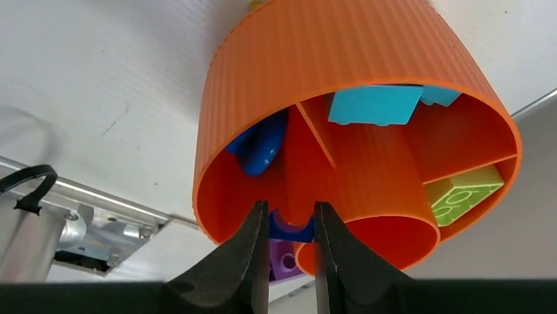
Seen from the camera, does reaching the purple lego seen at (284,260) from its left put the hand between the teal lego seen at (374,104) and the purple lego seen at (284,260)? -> No
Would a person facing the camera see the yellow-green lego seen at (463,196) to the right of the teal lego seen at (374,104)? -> No
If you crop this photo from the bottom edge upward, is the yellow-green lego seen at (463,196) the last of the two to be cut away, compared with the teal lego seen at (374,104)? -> No
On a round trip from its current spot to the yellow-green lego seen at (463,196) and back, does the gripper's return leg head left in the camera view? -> Yes
